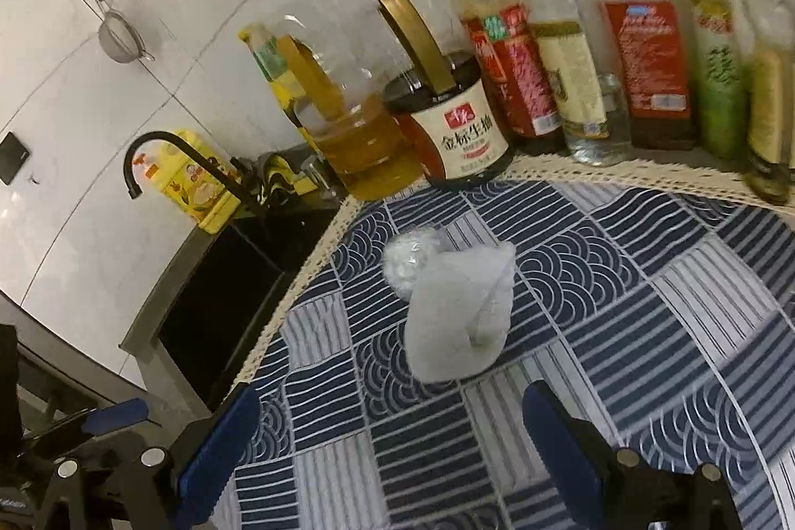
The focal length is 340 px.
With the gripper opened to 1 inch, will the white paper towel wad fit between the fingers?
No.

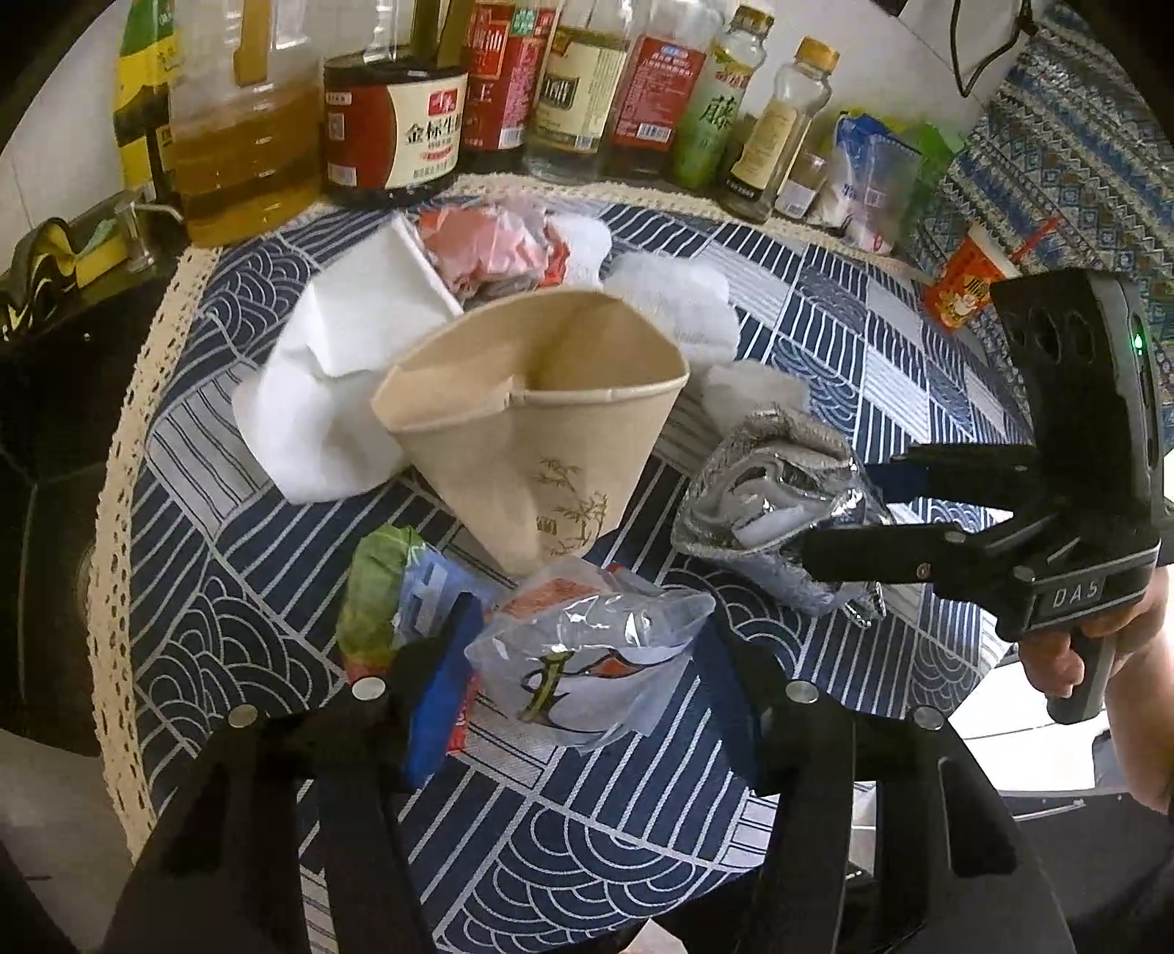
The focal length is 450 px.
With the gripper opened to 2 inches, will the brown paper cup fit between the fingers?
No.

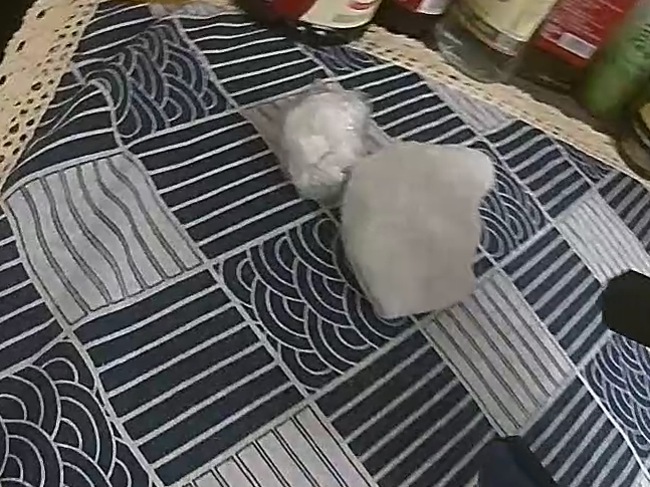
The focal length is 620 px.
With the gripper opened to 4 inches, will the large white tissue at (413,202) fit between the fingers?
Yes.

